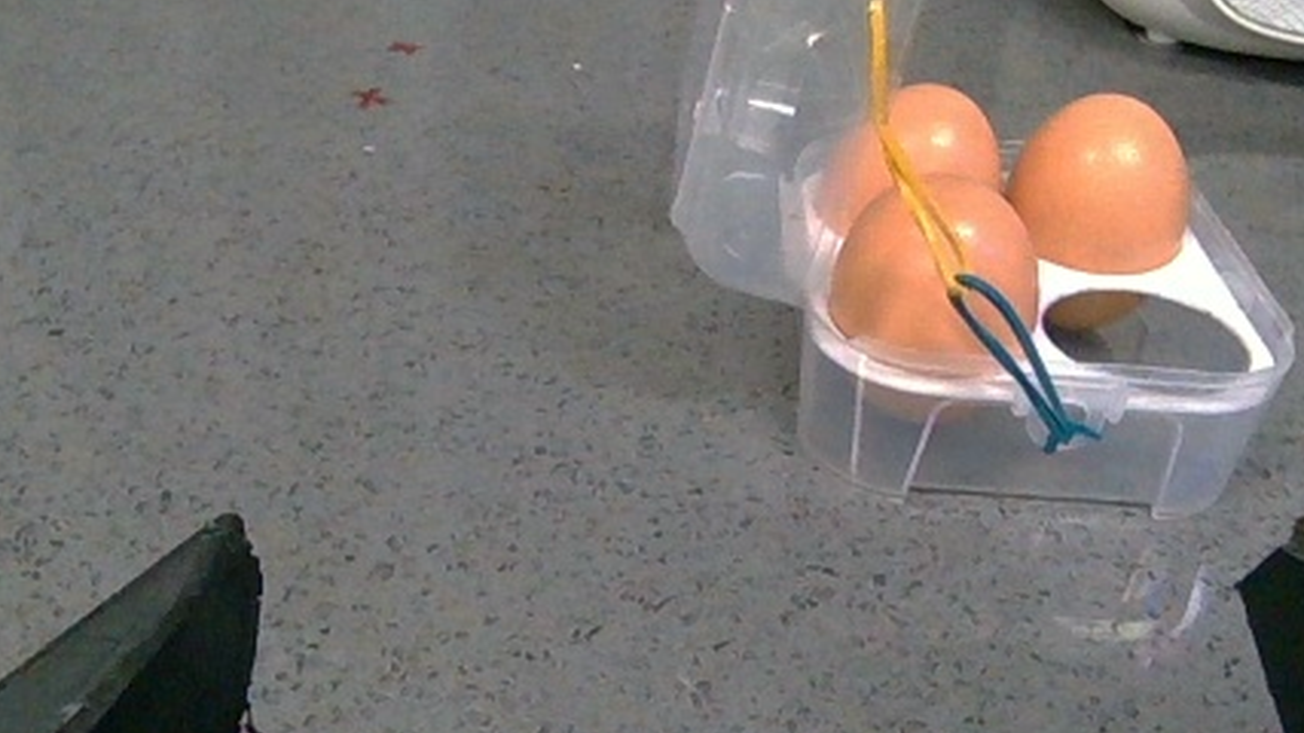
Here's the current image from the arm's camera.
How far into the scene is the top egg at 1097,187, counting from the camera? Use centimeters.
28.4 centimeters.
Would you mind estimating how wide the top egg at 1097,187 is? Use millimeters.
41 millimeters.
